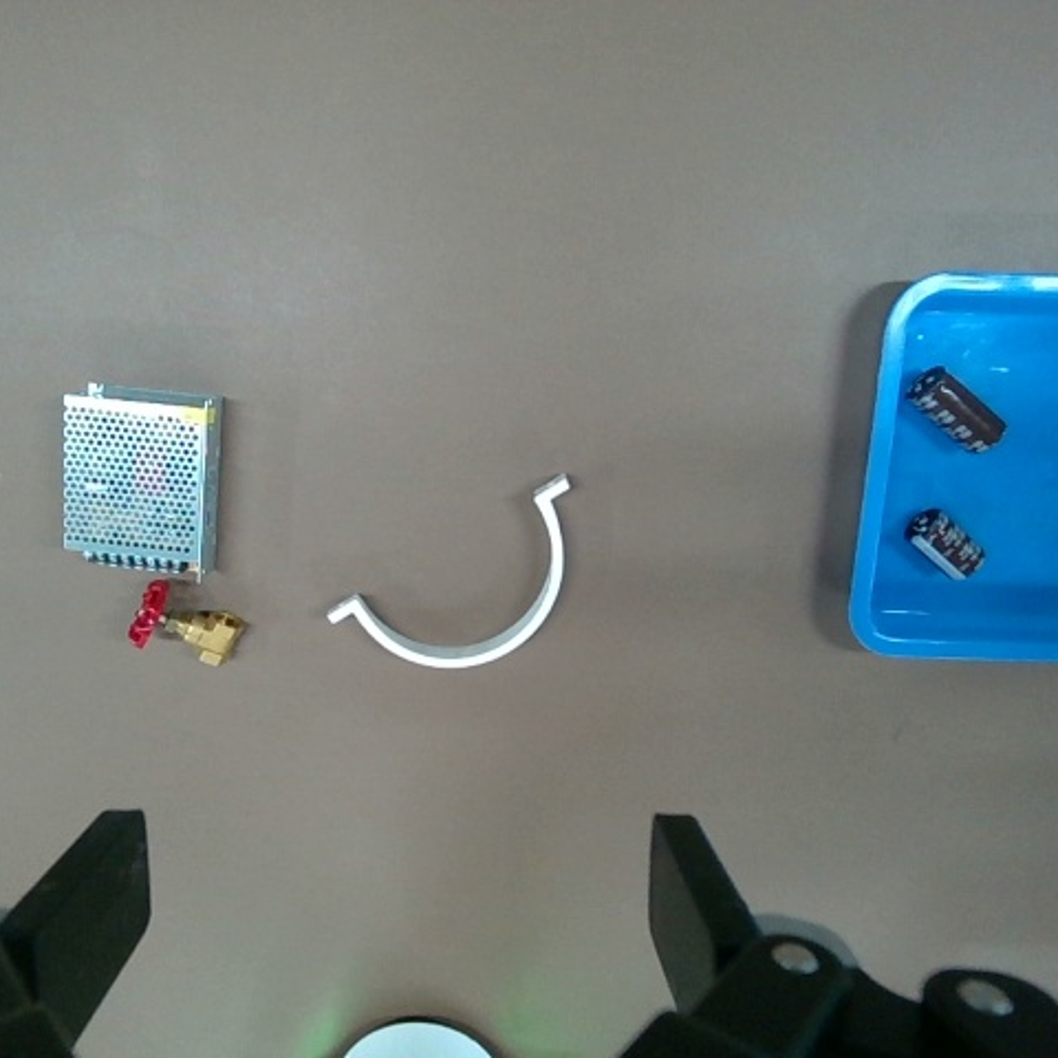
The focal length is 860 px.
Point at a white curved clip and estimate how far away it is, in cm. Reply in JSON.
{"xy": [501, 644], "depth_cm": 62.6}
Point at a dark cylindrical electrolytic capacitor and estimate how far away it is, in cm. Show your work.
Position in the image: (946, 402)
Opposite edges: (919, 376), (993, 445)
Span in the image = sqrt((993 - 919)^2 + (445 - 376)^2) = 101 px
True span ≈ 6.6 cm
Distance from the camera = focal length * true span / span in the image = 860 * 6.6 / 101 = 56.2 cm
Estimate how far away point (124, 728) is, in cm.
67.1
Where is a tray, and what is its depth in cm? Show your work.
Position in the image: (1050, 351)
Opposite edges: (999, 657), (1006, 276)
Span in the image = sqrt((1006 - 999)^2 + (657 - 276)^2) = 381 px
True span ≈ 26.3 cm
Distance from the camera = focal length * true span / span in the image = 860 * 26.3 / 381 = 59.4 cm
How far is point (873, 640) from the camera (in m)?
0.604
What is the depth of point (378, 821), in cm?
68.1
